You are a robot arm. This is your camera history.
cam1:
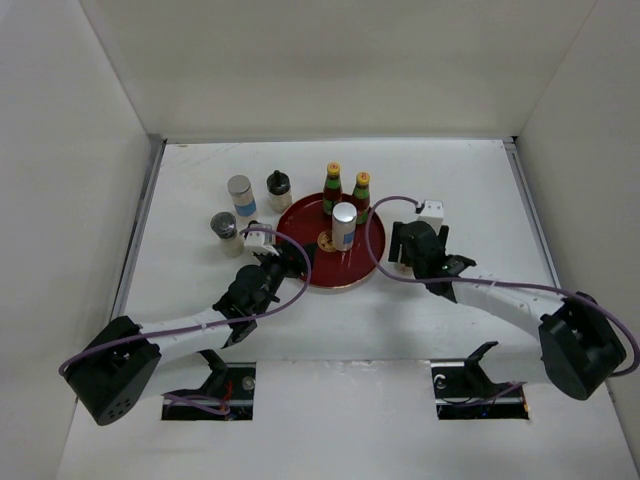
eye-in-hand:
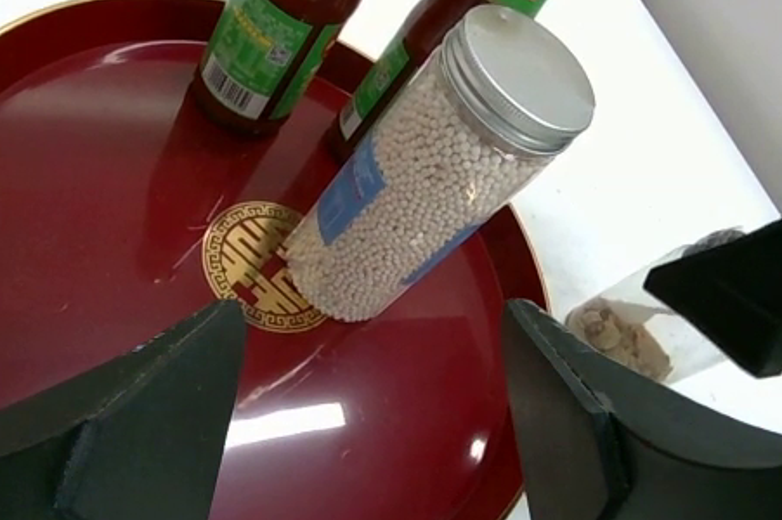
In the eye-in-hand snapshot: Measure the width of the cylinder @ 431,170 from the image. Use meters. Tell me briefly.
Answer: Probably around 0.055m.
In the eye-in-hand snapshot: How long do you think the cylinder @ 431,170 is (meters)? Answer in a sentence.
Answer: It measures roughly 0.156m.
